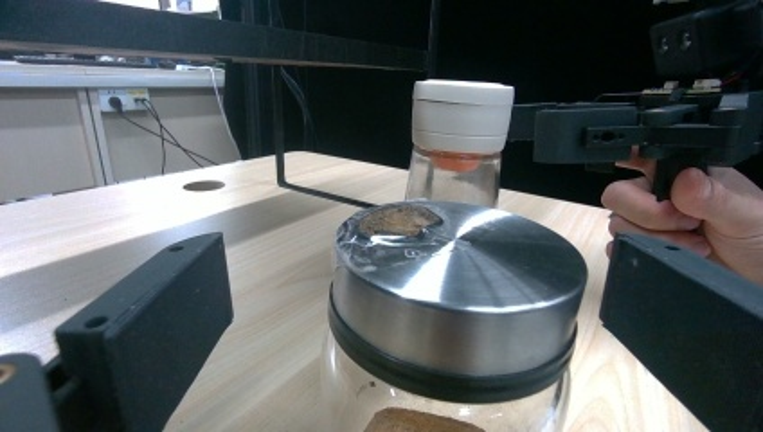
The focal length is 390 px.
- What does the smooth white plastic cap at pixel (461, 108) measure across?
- Looks like 37mm.
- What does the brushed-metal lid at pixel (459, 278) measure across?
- Looks like 53mm.
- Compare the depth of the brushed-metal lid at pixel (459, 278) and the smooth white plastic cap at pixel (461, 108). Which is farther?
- The smooth white plastic cap.
